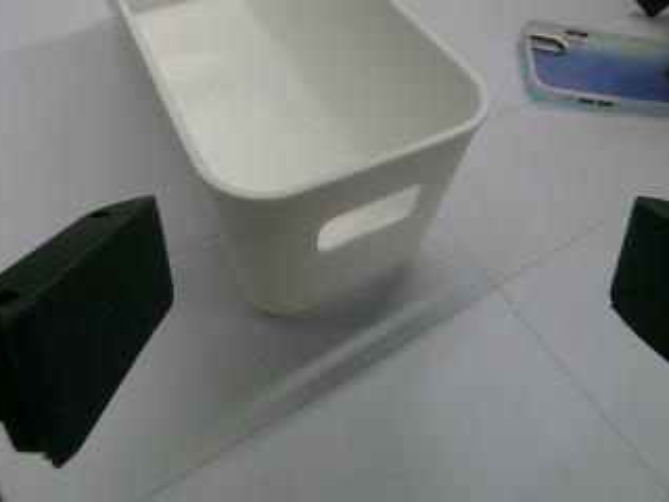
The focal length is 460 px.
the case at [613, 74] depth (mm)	306
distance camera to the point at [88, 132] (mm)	261
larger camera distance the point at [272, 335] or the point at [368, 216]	point at [368, 216]
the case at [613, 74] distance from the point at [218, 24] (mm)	278
